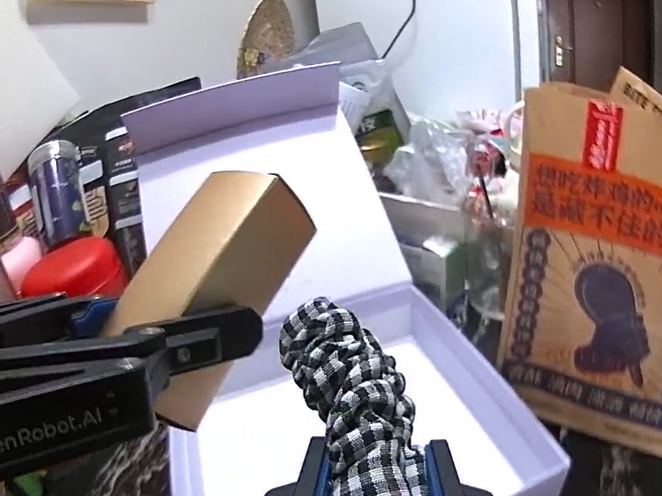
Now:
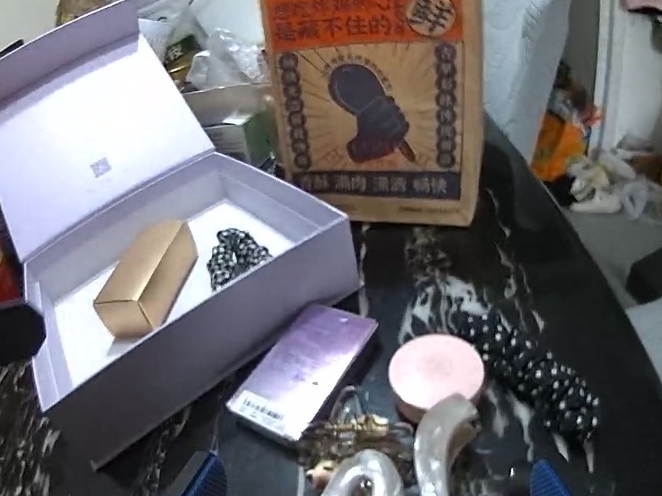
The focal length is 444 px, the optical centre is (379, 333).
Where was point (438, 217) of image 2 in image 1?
[640, 442]
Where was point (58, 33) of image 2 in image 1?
[246, 85]
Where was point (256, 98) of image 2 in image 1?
[465, 225]
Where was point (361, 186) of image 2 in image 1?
[575, 393]
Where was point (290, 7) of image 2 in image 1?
[558, 175]
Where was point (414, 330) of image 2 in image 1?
out of view
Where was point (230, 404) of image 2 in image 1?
out of view
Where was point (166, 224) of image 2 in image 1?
hidden
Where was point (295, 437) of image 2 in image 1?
out of view
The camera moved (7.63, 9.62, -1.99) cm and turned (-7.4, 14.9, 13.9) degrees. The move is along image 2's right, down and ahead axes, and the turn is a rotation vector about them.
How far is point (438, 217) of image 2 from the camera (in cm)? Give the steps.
Match in image 1: (640, 442)
Lens distortion: too large to triangulate
Depth: about 34.9 cm
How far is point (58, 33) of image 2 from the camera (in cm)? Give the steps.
Match in image 1: (246, 85)
Lens distortion: too large to triangulate
Depth: about 30.5 cm
